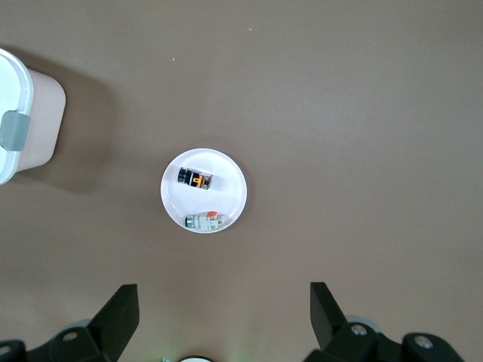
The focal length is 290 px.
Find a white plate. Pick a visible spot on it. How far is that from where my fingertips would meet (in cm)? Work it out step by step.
Where the fingertips would meet: pixel (224, 288), depth ≈ 16.4 cm
White plate: pixel (225, 196), depth ≈ 63.6 cm
Ahead = object depth − fingertip depth = 63.6 − 16.4 = 47.2 cm
Right of the fingertips ≈ -2.8 cm
Down from the fingertips ≈ -2.9 cm
Distance = √(ahead² + right² + down²) = √(47.2² + (-2.8)² + (-2.9)²) = 47.4 cm
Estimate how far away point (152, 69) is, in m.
0.606
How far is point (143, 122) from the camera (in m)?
0.624
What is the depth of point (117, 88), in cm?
61.5
